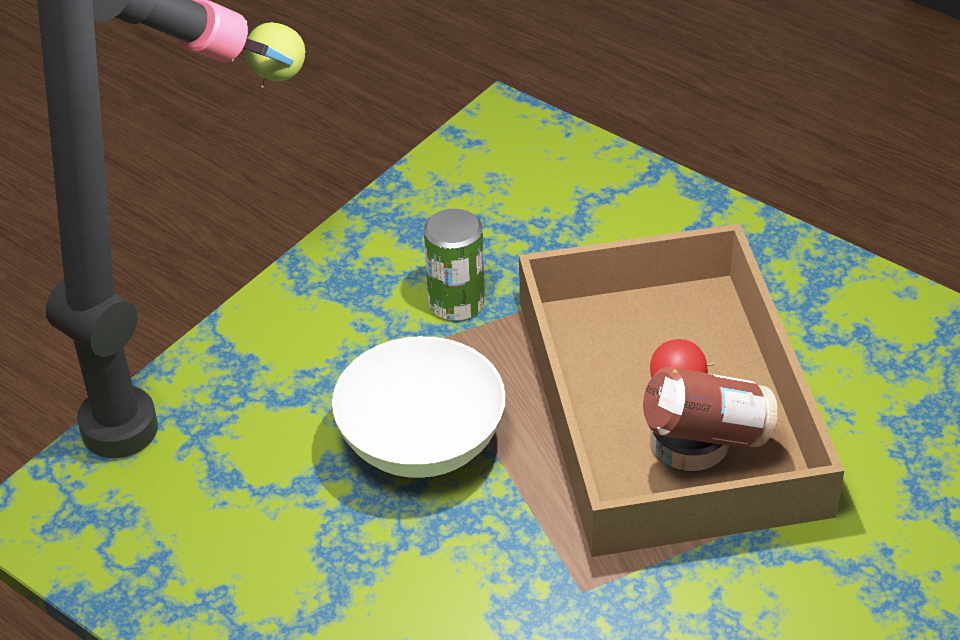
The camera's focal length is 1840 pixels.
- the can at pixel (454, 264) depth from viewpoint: 2.06 m
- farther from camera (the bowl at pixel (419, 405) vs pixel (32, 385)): pixel (32, 385)
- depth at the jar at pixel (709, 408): 1.86 m
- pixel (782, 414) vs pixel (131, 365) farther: pixel (131, 365)
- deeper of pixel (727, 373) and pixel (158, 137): pixel (158, 137)
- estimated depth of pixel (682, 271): 2.15 m
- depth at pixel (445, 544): 1.90 m
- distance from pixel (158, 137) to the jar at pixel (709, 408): 1.92 m
